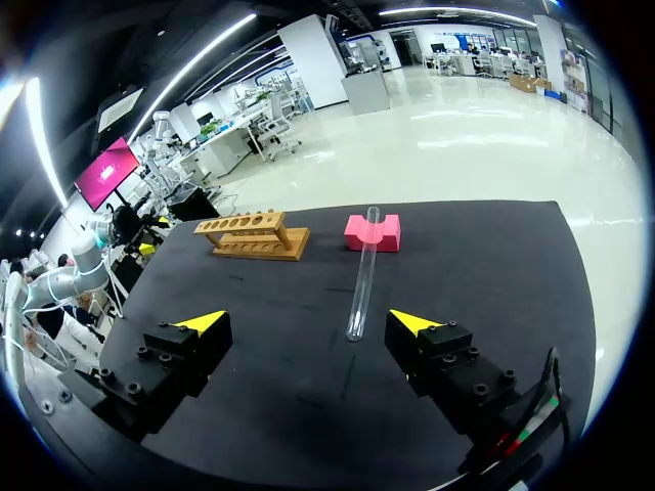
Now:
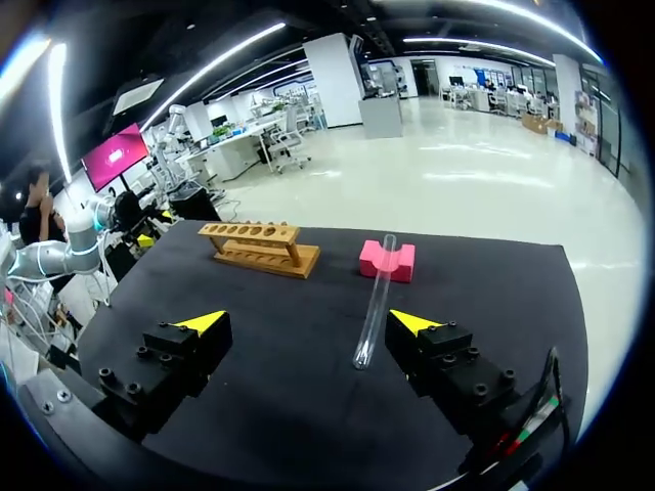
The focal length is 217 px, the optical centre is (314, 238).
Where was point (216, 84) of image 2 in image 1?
[196, 83]
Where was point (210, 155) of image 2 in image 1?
[201, 154]
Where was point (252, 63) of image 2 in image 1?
[229, 58]
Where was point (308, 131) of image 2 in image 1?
[295, 115]
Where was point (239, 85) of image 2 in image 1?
[220, 80]
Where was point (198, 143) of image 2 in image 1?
[187, 144]
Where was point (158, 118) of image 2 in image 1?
[143, 127]
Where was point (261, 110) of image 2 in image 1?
[245, 102]
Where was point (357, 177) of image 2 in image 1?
[350, 154]
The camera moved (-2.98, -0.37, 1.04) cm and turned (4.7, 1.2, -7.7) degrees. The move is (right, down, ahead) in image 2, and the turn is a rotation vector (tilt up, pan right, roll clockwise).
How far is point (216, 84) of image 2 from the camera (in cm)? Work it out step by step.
Same point in image 1: (196, 83)
Lens distortion: too large to triangulate
Depth by eye ≈ 435.5 cm
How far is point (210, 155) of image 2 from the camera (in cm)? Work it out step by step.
Same point in image 1: (201, 154)
Lens distortion: too large to triangulate
Depth by eye ≈ 344.7 cm
